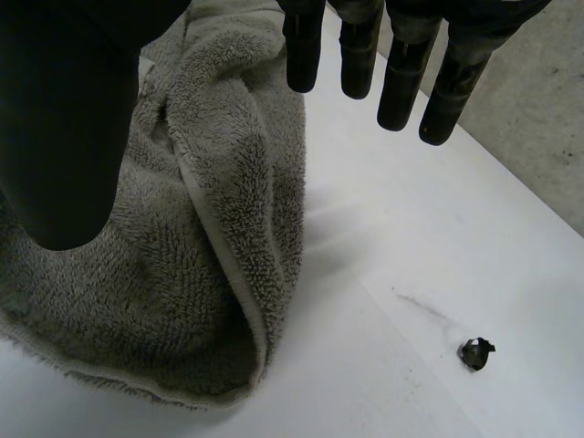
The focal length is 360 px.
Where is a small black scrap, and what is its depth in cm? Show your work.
Location: (474, 350)
Edges: (465, 365), (484, 339)
Span in the image = sqrt((484 - 465)^2 + (365 - 339)^2) = 32 px
Physical span ≈ 2.2 cm
Distance = focal length * physical span / span in the image = 360 * 2.2 / 32 = 24.8 cm
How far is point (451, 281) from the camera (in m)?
0.281
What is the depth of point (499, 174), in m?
0.576
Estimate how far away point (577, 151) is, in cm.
56.7
